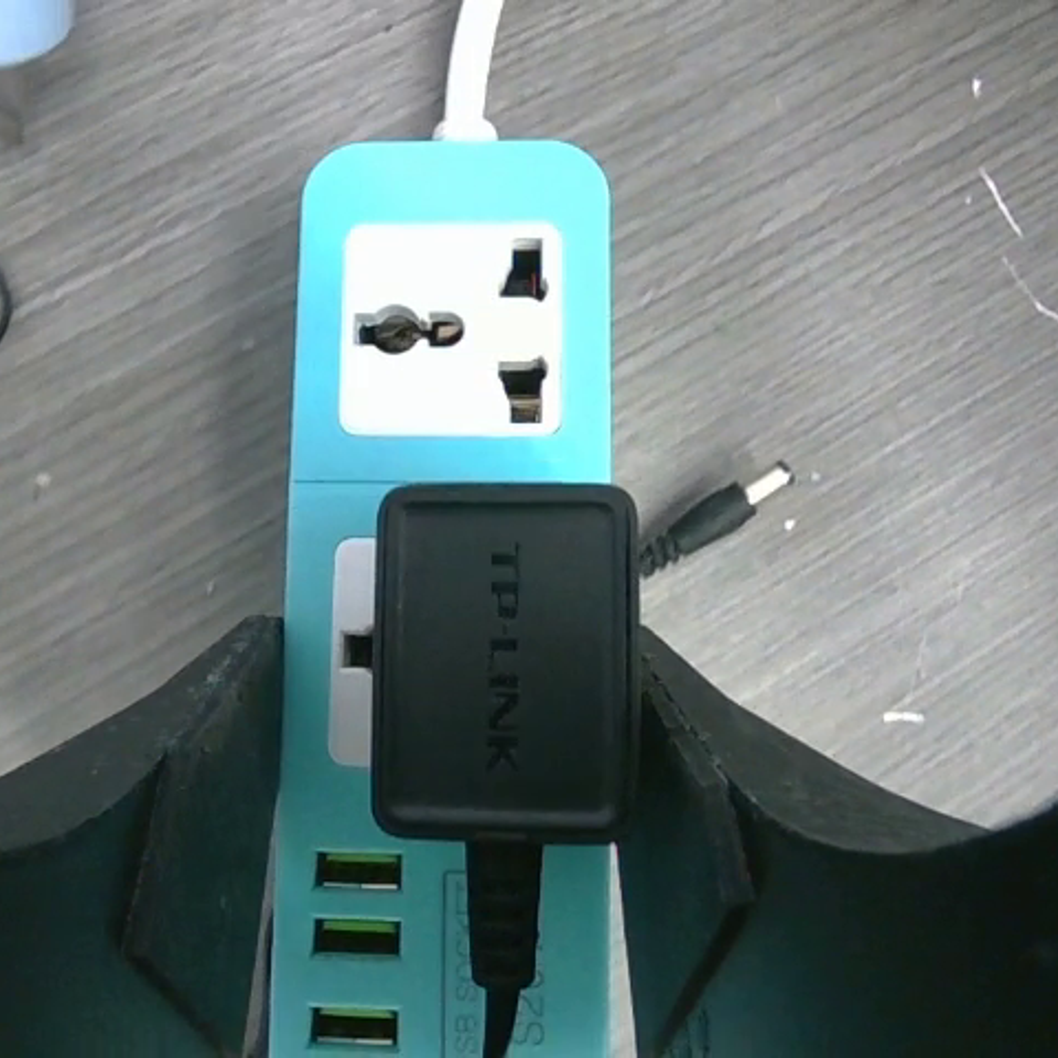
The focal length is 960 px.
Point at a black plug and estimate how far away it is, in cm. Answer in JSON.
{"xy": [505, 629], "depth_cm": 11.0}
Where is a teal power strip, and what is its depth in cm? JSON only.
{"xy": [369, 992], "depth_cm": 13.7}
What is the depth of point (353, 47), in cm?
17.9
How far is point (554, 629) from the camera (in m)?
0.110
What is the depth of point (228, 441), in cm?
17.8
